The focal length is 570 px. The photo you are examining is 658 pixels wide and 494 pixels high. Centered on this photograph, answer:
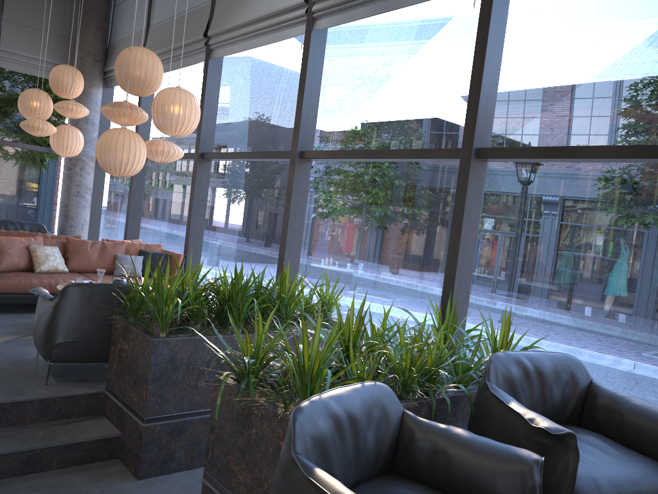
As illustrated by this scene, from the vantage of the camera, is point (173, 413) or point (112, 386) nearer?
point (173, 413)

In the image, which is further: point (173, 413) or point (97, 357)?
point (97, 357)

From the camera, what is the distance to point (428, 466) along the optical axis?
237cm

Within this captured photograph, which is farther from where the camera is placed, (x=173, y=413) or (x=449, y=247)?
(x=449, y=247)

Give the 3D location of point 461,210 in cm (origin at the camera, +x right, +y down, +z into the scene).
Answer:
(94, -26, 404)

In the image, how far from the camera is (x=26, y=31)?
942cm

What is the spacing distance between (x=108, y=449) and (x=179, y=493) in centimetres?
65

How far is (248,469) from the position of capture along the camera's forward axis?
8.68 ft

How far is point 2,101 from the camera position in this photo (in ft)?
33.4

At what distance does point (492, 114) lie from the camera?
4.10 metres

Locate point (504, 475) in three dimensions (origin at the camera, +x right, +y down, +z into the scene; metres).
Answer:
(0.68, 0.89, 2.22)

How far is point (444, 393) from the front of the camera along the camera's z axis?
114 inches

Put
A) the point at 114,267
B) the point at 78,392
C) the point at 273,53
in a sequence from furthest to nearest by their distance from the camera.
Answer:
1. the point at 114,267
2. the point at 273,53
3. the point at 78,392

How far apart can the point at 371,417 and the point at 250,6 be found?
17.6 feet

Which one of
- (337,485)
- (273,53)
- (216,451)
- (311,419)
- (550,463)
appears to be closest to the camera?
(337,485)

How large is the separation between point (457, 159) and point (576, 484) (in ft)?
8.00

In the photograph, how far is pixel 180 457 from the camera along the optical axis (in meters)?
3.74

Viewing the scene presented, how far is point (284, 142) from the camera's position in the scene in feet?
20.0

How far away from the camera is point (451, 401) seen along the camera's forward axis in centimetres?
310

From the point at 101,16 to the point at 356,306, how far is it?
7565 millimetres

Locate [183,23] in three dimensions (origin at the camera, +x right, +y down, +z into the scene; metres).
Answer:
(-1.97, -3.02, 7.70)

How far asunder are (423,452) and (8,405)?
2784 mm

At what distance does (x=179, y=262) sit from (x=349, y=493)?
5757 millimetres
